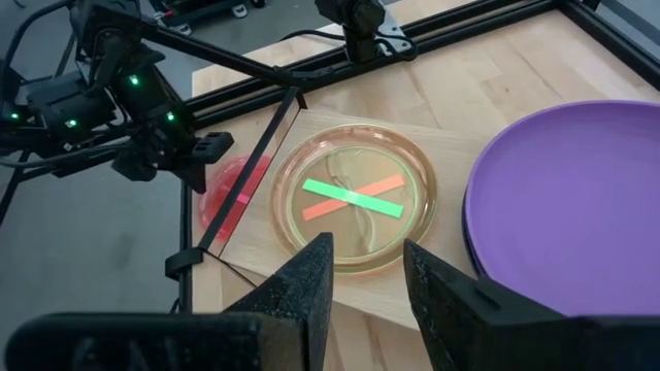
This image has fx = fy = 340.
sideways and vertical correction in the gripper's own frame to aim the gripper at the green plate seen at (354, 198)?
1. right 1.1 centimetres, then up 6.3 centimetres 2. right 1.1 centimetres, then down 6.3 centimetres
2
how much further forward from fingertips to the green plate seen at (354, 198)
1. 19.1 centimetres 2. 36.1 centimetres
1
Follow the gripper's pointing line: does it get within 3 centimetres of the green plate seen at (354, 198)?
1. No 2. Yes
1
